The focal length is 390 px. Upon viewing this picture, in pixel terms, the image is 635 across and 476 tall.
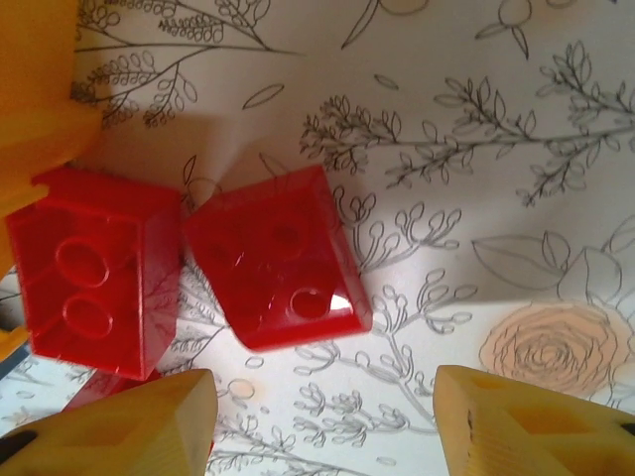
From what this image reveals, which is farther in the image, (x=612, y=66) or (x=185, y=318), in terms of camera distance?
(x=185, y=318)

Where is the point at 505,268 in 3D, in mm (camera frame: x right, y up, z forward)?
(49, -8, 101)

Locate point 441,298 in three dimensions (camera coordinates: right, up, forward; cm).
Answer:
(3.4, -1.7, 10.8)

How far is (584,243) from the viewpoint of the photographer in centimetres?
9.6

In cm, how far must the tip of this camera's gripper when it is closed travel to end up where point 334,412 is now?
4.5

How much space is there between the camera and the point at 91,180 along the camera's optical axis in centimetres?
9.4

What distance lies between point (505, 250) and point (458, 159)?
2.8cm

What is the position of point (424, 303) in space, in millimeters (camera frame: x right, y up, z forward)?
(29, -19, 109)

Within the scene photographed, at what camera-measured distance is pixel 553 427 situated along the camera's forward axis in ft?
0.233

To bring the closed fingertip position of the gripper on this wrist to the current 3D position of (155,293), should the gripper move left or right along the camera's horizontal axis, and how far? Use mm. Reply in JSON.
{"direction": "left", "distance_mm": 43}

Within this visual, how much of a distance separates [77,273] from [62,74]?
0.046 meters

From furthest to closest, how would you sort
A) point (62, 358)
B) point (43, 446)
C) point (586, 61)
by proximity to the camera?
1. point (62, 358)
2. point (586, 61)
3. point (43, 446)

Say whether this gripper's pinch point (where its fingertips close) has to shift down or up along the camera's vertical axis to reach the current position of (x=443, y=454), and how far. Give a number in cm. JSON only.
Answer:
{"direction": "down", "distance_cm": 4.0}

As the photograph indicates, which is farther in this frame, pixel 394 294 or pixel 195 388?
pixel 394 294

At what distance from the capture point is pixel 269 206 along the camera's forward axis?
8.1 centimetres

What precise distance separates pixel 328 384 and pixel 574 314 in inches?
2.95

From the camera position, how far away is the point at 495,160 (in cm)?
9.0

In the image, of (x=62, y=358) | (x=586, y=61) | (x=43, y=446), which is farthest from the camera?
(x=62, y=358)

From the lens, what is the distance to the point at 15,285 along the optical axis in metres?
0.123

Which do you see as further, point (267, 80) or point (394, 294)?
point (394, 294)

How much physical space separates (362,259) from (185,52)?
0.218ft

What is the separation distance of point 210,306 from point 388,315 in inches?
2.10

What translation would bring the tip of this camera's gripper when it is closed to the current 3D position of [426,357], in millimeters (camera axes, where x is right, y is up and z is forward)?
(31, -1, 23)

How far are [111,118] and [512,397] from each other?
0.110 meters

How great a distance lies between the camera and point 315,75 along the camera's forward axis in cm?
8.7

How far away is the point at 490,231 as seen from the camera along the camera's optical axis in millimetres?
98

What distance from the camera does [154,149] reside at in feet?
0.323
